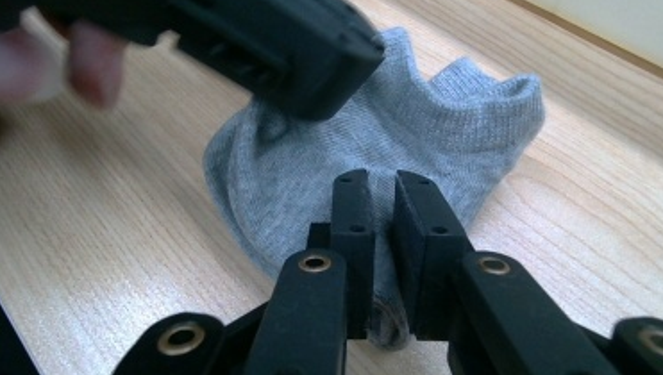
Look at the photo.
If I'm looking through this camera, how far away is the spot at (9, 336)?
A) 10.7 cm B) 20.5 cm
A
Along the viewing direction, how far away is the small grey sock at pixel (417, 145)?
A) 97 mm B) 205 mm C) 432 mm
A
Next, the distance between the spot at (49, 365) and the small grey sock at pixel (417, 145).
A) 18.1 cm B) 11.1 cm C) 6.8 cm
B
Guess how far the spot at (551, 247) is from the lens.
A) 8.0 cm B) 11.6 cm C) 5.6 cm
B
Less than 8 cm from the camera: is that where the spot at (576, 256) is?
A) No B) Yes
A
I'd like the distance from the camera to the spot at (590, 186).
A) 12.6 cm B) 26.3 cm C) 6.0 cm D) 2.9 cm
A
